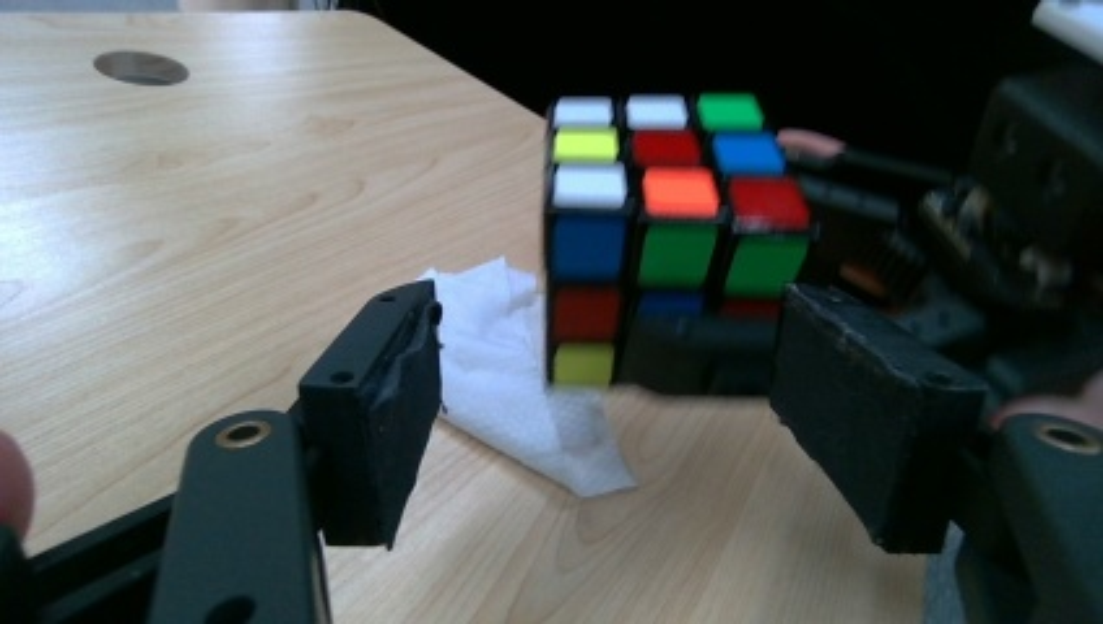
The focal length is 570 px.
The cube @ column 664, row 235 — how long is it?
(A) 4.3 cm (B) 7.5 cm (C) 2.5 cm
B
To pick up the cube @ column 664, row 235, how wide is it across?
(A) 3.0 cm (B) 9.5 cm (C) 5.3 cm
C
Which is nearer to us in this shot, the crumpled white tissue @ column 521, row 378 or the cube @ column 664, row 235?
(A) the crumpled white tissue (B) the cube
B
